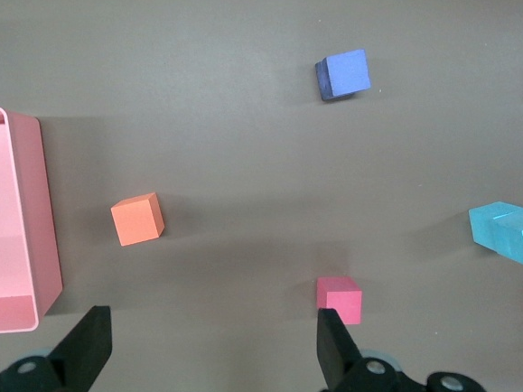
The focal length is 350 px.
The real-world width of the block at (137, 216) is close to 7.3 cm.
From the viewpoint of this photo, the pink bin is 59.1 cm away.
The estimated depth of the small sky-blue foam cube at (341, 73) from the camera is 51.4 cm.
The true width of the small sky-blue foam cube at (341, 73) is 7.3 cm.
